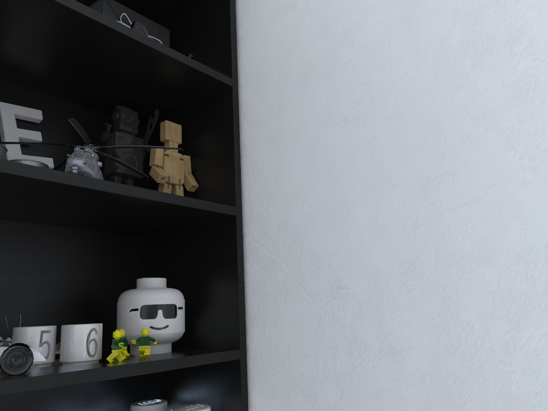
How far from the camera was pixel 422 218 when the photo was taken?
801 millimetres

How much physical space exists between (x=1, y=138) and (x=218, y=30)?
1.80 ft

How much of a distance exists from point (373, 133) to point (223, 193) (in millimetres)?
370

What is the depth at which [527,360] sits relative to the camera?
2.21 ft

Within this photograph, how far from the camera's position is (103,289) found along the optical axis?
1126 millimetres

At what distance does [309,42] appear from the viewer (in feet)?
3.31

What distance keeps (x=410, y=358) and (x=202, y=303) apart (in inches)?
19.0

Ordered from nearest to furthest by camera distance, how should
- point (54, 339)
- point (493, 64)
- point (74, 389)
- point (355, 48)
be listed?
1. point (493, 64)
2. point (54, 339)
3. point (355, 48)
4. point (74, 389)

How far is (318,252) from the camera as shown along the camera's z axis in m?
0.92

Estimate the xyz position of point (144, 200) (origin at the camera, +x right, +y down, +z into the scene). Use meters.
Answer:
(-0.24, -0.02, 0.87)

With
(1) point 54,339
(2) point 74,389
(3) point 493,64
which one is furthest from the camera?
(2) point 74,389

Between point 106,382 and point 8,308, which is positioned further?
point 106,382

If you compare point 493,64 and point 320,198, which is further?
point 320,198

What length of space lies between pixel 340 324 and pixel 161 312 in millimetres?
356

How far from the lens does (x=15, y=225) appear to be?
3.26 feet

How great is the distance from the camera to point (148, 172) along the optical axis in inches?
49.8

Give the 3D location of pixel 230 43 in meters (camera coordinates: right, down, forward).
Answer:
(-0.10, -0.39, 1.13)

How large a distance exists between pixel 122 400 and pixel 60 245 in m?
0.39

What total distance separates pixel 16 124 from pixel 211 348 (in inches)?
24.8

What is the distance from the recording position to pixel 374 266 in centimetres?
84

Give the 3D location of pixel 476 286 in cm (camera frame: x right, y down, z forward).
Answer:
(31, 12, 73)

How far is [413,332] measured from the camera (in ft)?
2.57

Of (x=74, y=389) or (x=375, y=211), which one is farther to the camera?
(x=74, y=389)
